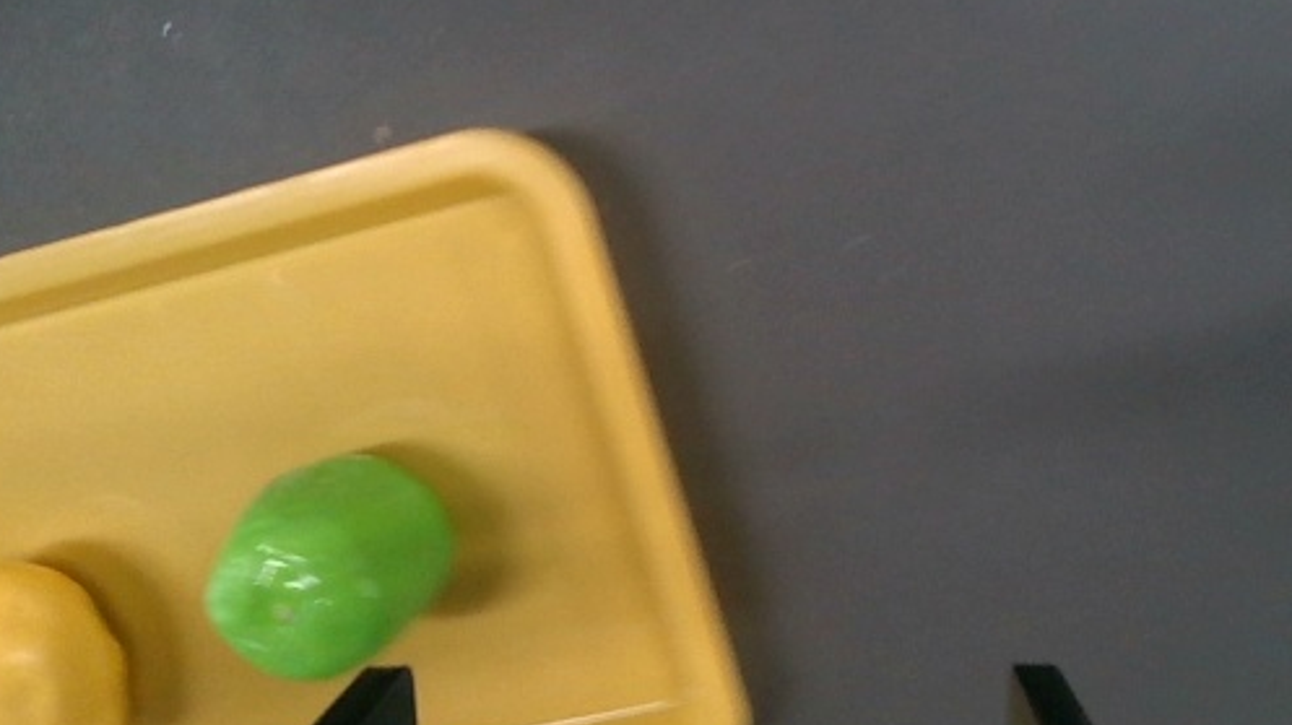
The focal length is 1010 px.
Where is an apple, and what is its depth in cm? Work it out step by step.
Position in the image: (326, 562)
Endpoints: (241, 653), (416, 479)
Span in the image = sqrt((416 - 241)^2 + (653 - 479)^2) = 247 px
Actual span ≈ 7.9 cm
Distance from the camera = focal length * actual span / span in the image = 1010 * 7.9 / 247 = 32.3 cm
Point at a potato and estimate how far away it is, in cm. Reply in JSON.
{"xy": [22, 674], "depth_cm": 35.9}
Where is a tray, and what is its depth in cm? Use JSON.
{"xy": [479, 276], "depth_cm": 35.8}
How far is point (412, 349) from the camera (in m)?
0.366
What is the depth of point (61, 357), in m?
0.372
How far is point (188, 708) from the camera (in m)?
0.410
